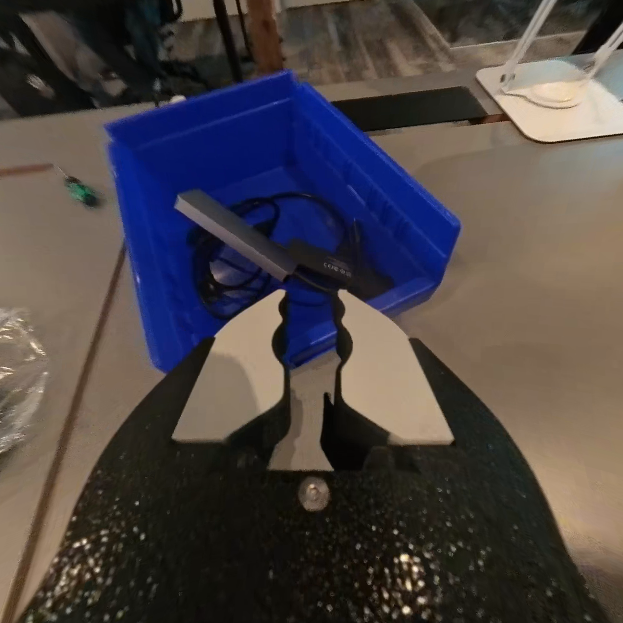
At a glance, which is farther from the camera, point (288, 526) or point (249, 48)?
point (249, 48)

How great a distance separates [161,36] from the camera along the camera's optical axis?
58.46 inches

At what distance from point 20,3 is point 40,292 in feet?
5.709

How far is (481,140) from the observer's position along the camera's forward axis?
381mm

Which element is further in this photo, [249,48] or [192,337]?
[249,48]

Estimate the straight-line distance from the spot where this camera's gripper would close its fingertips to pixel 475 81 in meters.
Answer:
0.580

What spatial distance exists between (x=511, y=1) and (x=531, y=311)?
369.3 centimetres

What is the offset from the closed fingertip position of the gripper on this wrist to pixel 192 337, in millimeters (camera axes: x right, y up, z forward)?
(-94, -29, 60)

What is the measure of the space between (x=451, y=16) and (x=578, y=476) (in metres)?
3.570

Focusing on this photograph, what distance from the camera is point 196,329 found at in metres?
0.221

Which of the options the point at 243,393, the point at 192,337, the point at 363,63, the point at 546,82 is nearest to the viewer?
the point at 243,393

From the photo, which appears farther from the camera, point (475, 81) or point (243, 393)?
point (475, 81)

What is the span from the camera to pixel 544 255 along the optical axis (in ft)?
0.932

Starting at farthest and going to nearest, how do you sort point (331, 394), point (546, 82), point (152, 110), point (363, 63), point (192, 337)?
point (363, 63)
point (546, 82)
point (152, 110)
point (331, 394)
point (192, 337)

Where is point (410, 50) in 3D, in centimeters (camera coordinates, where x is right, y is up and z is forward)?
(78.6, 207.3, 207.9)

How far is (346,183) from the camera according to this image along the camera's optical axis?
27.7 centimetres

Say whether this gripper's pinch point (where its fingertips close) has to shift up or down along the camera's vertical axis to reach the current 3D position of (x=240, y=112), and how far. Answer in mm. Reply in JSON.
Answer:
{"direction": "up", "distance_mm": 222}

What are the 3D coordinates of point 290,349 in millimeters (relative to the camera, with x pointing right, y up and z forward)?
(-16, -28, 194)

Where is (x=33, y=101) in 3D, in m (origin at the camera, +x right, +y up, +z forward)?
(-1.687, 1.273, 1.587)

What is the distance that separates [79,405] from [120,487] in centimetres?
25.4

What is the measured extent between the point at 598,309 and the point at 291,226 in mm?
326

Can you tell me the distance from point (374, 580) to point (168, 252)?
26.9 cm

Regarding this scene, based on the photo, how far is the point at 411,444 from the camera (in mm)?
62

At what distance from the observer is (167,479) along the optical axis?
5.5cm

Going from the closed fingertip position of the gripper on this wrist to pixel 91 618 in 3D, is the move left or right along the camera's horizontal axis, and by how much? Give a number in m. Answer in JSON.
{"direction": "left", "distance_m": 0.031}

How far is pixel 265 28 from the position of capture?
1.782m

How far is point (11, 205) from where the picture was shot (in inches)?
14.56
